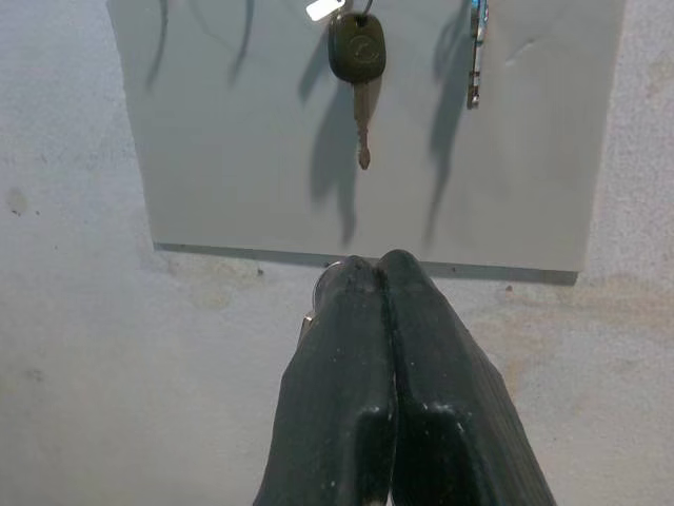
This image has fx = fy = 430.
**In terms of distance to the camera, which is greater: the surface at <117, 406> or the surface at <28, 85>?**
the surface at <117, 406>

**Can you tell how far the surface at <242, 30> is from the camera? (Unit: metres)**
0.259 meters

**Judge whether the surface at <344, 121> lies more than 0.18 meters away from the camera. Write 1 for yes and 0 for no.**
1

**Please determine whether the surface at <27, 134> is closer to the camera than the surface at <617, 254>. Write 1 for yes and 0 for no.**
0

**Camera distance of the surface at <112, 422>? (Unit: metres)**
0.451 meters

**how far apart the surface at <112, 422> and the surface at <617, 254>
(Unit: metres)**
0.488 meters

